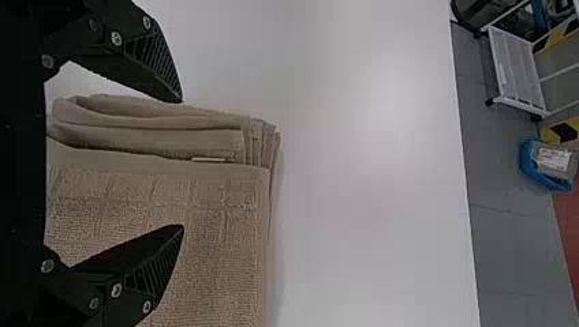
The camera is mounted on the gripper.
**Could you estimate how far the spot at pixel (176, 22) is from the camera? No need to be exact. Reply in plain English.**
Roughly 320 millimetres.

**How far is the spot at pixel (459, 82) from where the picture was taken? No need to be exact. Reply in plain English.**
1731 millimetres, roughly.

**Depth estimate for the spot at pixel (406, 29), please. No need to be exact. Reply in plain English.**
Approximately 452 millimetres.

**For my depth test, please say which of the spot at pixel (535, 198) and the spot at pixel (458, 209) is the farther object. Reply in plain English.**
The spot at pixel (535, 198) is deeper.

